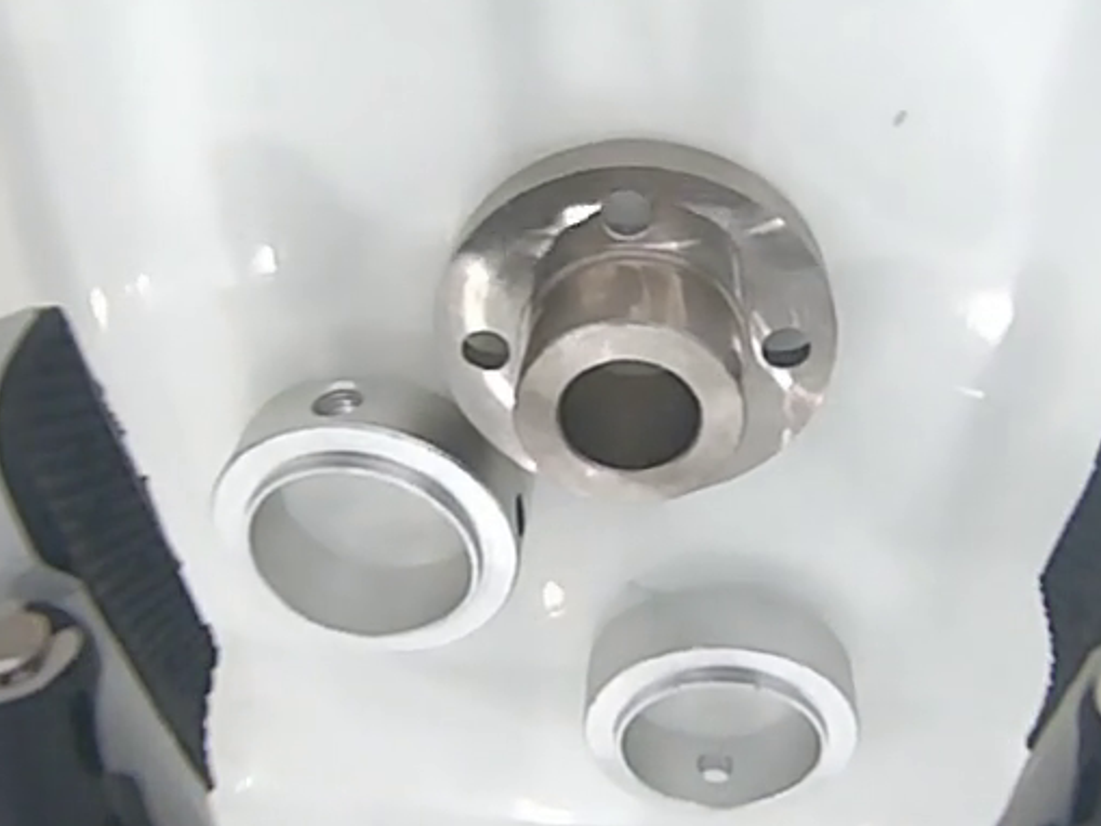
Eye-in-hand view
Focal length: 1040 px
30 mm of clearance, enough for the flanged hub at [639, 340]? No
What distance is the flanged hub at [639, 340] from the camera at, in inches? The flanged hub at [639, 340] has a depth from the camera of 4.9 in.
